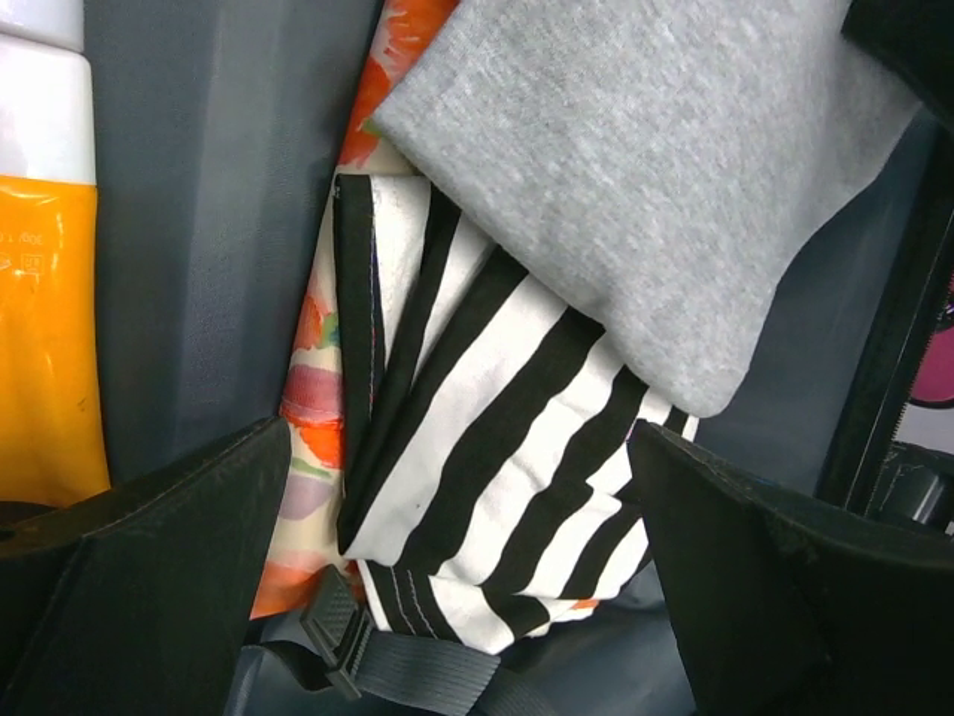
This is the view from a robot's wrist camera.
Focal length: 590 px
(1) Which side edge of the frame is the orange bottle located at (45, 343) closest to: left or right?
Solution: left
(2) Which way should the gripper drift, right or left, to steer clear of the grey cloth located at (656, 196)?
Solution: left
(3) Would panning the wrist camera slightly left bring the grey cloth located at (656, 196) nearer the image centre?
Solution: no
